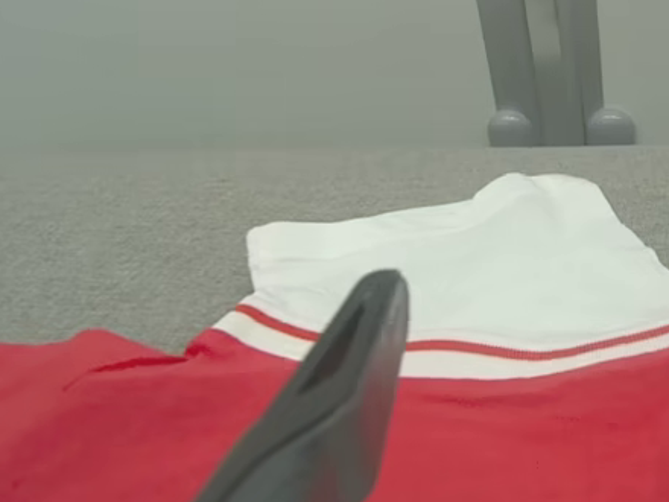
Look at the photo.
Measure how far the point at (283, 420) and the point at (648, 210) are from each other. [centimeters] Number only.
22.3
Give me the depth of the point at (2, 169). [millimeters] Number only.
458
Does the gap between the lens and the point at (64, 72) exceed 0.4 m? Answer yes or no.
Yes.
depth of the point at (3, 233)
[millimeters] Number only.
384
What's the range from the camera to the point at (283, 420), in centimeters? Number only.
8.5
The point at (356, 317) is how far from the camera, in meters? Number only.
0.099
